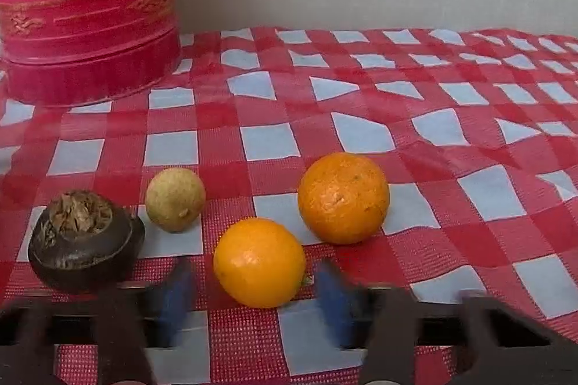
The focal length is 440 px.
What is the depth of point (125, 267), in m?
0.161
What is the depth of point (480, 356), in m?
0.066
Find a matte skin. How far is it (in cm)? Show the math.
Pixel: (175, 200)
Edges: (175, 167), (175, 233)
Apparent size = 233 - 167 = 66 px
Actual size ≈ 2.8 cm
Depth = focal length * actual size / apparent size = 440 * 2.8 / 66 = 18.7 cm
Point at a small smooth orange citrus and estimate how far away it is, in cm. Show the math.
Pixel: (261, 261)
Edges: (225, 231), (295, 297)
Apparent size = sqrt((295 - 225)^2 + (297 - 231)^2) = 96 px
Actual size ≈ 3.4 cm
Depth = focal length * actual size / apparent size = 440 * 3.4 / 96 = 15.6 cm
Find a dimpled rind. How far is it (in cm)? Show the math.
Pixel: (344, 197)
Edges: (297, 198), (390, 198)
Apparent size = 390 - 297 = 93 px
Actual size ≈ 3.8 cm
Depth = focal length * actual size / apparent size = 440 * 3.8 / 93 = 18.0 cm
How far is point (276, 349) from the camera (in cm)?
14.1
